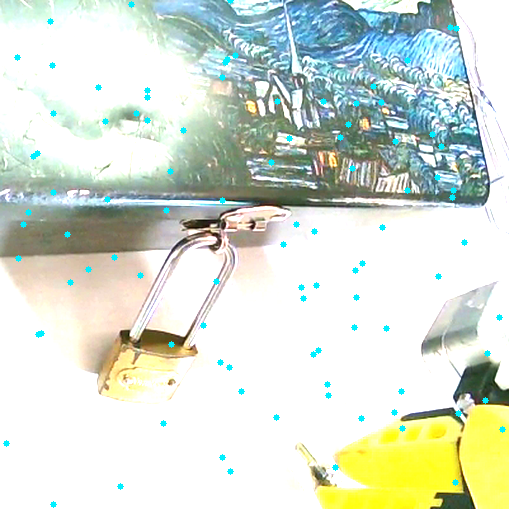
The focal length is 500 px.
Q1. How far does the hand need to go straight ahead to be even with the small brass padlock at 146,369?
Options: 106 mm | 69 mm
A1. 69 mm

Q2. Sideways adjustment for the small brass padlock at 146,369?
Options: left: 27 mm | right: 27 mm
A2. left: 27 mm

